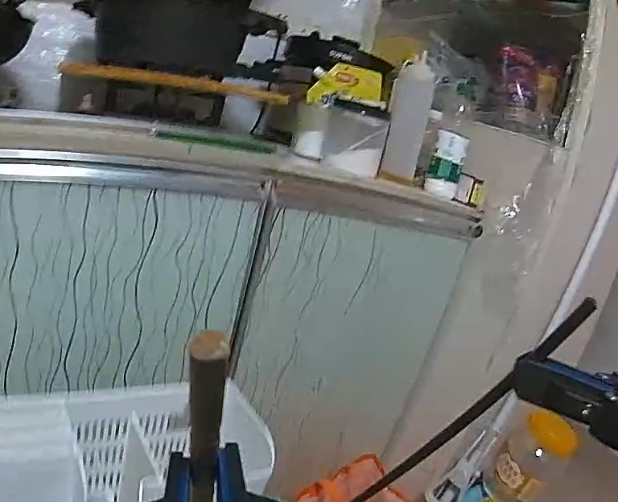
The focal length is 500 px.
The picture puts the surface at (x=399, y=444) at a depth of 102 centimeters.
In this image, the depth of the surface at (x=593, y=150) is roughly 75 centimeters.
The surface at (x=77, y=248) lies at roughly 61 centimeters from the camera.
In this image, the depth of the surface at (x=47, y=220) is roughly 58 centimeters.
The distance between the camera and the surface at (x=328, y=23) comes out to 126 centimeters.
The 3D distance between the surface at (x=47, y=220) and the surface at (x=302, y=162) comes to 39 centimeters.
